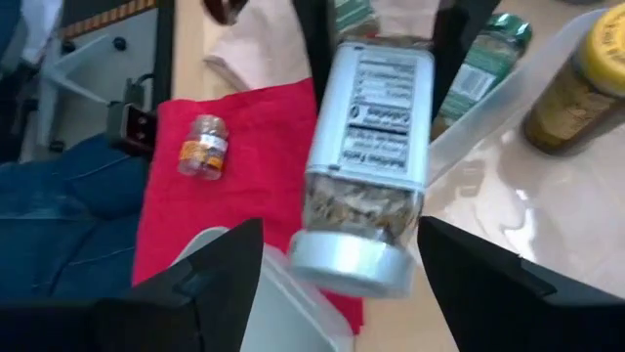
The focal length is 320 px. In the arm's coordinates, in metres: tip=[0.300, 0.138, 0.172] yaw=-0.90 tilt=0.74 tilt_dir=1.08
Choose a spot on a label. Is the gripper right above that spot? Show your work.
Label: pixel (376, 138)
Going straight down, the gripper lands at: (342, 228)
Gap right in the picture ≈ 0.014 m
Gap up in the picture ≈ 0.031 m
Picture right, in the arm's axes = (cos(yaw), sin(yaw)) = (cos(-0.90), sin(-0.90)) = (0.622, -0.783)
Picture up, in the arm's axes = (-sin(yaw), cos(yaw)) = (0.783, 0.622)
Move = gap right * picture right + gap up * picture up = 0.014 * (0.622, -0.783) + 0.031 * (0.783, 0.622) = (0.033, 0.008) m
Goal = tip + move = (0.300, 0.138) + (0.033, 0.008) = (0.333, 0.146) m
Distance to move = sqrt(0.033^2 + 0.008^2) = 0.034 m
Lined up (within 0.02 m)? 0.034 >= 0.02, so no
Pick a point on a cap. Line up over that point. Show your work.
Cap: pixel (350, 264)
Going straight down, the gripper lands at: (342, 228)
Gap right in the picture ≈ 0.005 m
Gap up in the picture ≈ -0.013 m
Picture right, in the arm's axes = (cos(yaw), sin(yaw)) = (cos(-0.90), sin(-0.90)) = (0.622, -0.783)
Picture up, in the arm's axes = (-sin(yaw), cos(yaw)) = (0.783, 0.622)
Move = gap right * picture right + gap up * picture up = 0.005 * (0.622, -0.783) + (-0.013) * (0.783, 0.622) = (-0.007, -0.012) m
Goal = tip + move = (0.300, 0.138) + (-0.007, -0.012) = (0.293, 0.126) m
Distance to move = sqrt((-0.007)^2 + (-0.012)^2) = 0.014 m
Lined up before the move (within 0.02 m)? 0.014 < 0.02, so yes
